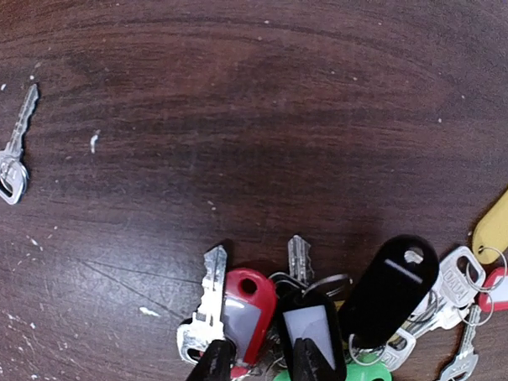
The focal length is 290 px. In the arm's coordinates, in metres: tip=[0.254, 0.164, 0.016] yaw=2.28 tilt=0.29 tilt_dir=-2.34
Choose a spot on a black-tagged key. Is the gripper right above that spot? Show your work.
Black-tagged key: at (399, 277)
Spot straight below the gripper: (261, 349)
Error right in the image ≈ 0.048 m
Error up in the image ≈ 0.027 m
Image right, in the arm's axes = (cos(yaw), sin(yaw)) = (cos(2.28), sin(2.28)) = (-0.651, 0.759)
Image up, in the arm's axes = (-sin(yaw), cos(yaw)) = (-0.759, -0.651)
Move = error right * image right + error up * image up = 0.048 * (-0.651, 0.759) + 0.027 * (-0.759, -0.651) = (-0.052, 0.019) m
Target = tip + move = (0.254, 0.164) + (-0.052, 0.019) = (0.202, 0.183) m
Distance to move = sqrt((-0.052)^2 + 0.019^2) = 0.055 m
Lined up (within 0.02 m)? 0.055 >= 0.02, so no
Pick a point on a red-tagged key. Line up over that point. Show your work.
Red-tagged key: at (249, 293)
Spot straight below the gripper: (261, 349)
Error right in the image ≈ -0.003 m
Error up in the image ≈ 0.022 m
Image right, in the arm's axes = (cos(yaw), sin(yaw)) = (cos(2.28), sin(2.28)) = (-0.651, 0.759)
Image up, in the arm's axes = (-sin(yaw), cos(yaw)) = (-0.759, -0.651)
Move = error right * image right + error up * image up = -0.003 * (-0.651, 0.759) + 0.022 * (-0.759, -0.651) = (-0.015, -0.017) m
Target = tip + move = (0.254, 0.164) + (-0.015, -0.017) = (0.239, 0.147) m
Distance to move = sqrt((-0.015)^2 + (-0.017)^2) = 0.023 m
Lined up before moving (within 0.02 m)? 0.023 >= 0.02, so no
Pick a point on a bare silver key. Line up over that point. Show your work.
Bare silver key: at (458, 371)
Spot straight below the gripper: (261, 349)
Error right in the image ≈ 0.102 m
Error up in the image ≈ -0.038 m
Image right, in the arm's axes = (cos(yaw), sin(yaw)) = (cos(2.28), sin(2.28)) = (-0.651, 0.759)
Image up, in the arm's axes = (-sin(yaw), cos(yaw)) = (-0.759, -0.651)
Move = error right * image right + error up * image up = 0.102 * (-0.651, 0.759) + (-0.038) * (-0.759, -0.651) = (-0.038, 0.102) m
Target = tip + move = (0.254, 0.164) + (-0.038, 0.102) = (0.216, 0.266) m
Distance to move = sqrt((-0.038)^2 + 0.102^2) = 0.109 m
Lined up before moving (within 0.02 m)? 0.109 >= 0.02, so no
